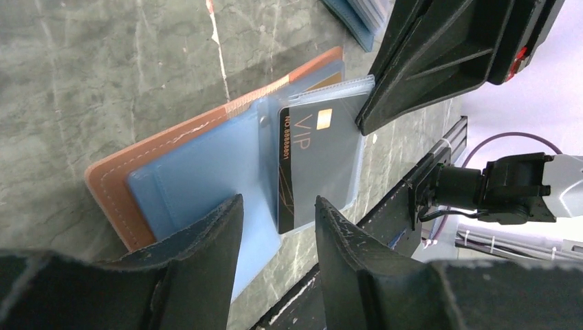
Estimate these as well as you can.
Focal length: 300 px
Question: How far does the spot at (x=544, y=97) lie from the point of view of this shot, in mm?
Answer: 566 mm

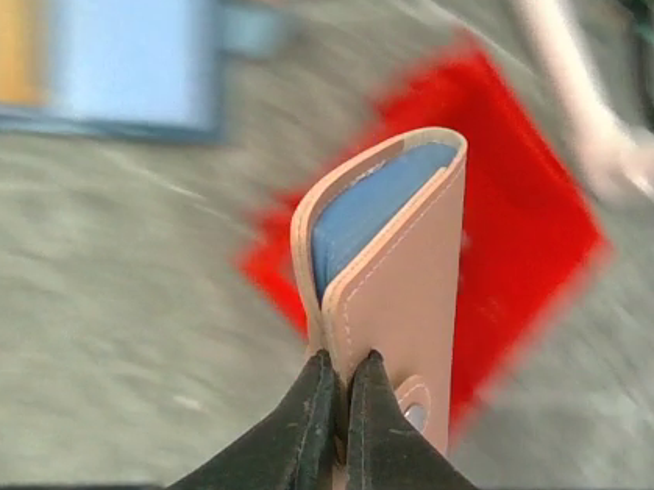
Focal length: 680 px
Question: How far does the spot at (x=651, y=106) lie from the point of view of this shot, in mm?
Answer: 429 mm

